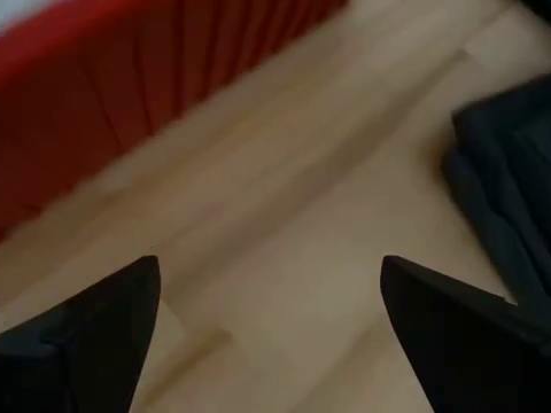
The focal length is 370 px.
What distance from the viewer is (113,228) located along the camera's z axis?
1.041 feet

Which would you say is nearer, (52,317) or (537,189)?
(52,317)

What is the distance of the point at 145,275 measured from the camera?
0.089 meters

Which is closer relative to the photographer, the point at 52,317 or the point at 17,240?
the point at 52,317

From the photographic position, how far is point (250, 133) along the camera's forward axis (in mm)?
374

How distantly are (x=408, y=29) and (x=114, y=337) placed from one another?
492 millimetres

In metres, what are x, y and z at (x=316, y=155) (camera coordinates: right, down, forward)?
(0.040, -0.051, 0.378)

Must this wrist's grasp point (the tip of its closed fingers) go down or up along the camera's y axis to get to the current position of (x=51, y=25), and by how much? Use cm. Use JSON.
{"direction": "up", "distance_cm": 9.7}

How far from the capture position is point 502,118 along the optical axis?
372 mm

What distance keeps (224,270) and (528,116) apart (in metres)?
0.324

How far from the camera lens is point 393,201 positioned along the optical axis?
0.375m

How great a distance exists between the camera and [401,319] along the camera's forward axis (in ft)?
0.323

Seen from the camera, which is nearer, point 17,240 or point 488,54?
point 17,240

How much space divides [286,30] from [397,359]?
314mm

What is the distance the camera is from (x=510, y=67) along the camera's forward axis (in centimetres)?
46.4

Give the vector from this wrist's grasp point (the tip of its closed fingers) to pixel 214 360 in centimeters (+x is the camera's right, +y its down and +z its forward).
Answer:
(-5.1, 10.5, 18.6)

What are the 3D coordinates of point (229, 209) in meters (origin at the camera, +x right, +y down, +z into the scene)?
(-0.044, 0.003, 0.342)

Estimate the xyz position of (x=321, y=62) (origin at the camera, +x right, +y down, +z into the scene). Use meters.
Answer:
(0.051, -0.160, 0.420)

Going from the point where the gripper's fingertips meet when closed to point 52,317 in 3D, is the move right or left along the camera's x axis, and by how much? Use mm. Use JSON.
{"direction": "left", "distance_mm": 42}

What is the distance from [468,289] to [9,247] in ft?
1.122

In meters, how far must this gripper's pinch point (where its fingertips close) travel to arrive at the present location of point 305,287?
0.227

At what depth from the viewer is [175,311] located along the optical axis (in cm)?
30.3

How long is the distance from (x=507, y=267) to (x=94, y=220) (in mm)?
372

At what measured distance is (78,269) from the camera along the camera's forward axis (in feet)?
0.987

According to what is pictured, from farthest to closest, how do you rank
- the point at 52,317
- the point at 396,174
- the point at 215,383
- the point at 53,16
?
the point at 396,174 > the point at 215,383 > the point at 53,16 > the point at 52,317

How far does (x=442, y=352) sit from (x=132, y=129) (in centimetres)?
27.8

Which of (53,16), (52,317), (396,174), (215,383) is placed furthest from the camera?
(396,174)
